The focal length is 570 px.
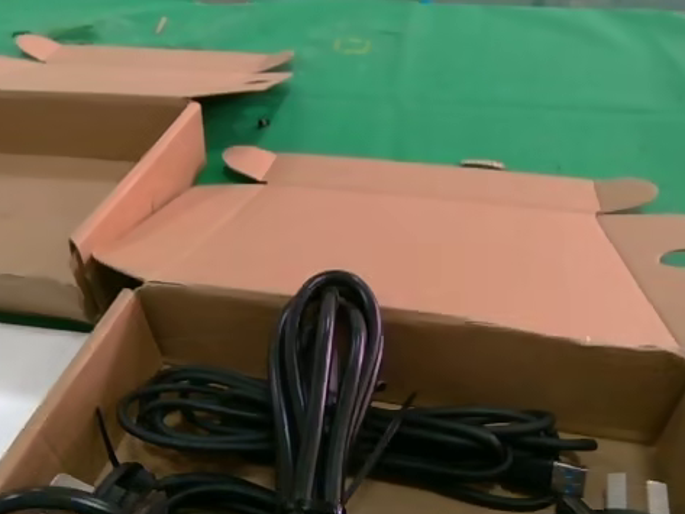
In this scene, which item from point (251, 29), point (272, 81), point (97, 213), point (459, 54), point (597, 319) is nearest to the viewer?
point (597, 319)

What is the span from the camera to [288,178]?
1.407ft

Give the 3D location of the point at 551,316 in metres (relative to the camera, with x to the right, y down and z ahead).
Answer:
(0.091, 0.026, 0.250)

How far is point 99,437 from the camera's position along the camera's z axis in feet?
0.796

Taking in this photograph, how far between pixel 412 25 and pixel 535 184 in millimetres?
347

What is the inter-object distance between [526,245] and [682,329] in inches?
4.19

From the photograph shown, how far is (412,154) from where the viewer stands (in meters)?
0.457

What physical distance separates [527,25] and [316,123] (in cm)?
33.3

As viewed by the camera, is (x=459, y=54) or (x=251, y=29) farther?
(x=251, y=29)

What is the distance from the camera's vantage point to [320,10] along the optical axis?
71.6cm

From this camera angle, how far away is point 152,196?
35.8 cm

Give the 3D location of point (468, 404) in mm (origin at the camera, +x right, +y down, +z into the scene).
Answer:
(54, 63, 242)

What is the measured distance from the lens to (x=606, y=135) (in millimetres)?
475

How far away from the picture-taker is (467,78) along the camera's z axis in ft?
1.839

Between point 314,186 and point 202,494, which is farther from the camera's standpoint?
point 314,186

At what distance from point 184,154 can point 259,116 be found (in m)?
0.125

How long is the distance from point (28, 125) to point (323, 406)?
39.3 centimetres

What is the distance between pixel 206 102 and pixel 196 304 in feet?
1.043

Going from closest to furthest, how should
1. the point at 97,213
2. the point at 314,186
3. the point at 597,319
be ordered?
the point at 597,319 → the point at 97,213 → the point at 314,186

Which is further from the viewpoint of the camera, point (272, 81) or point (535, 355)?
point (272, 81)

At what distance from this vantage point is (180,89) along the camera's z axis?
0.451 meters

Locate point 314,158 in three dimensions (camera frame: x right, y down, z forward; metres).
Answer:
(-0.022, -0.078, 0.452)

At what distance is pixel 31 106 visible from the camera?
439 millimetres
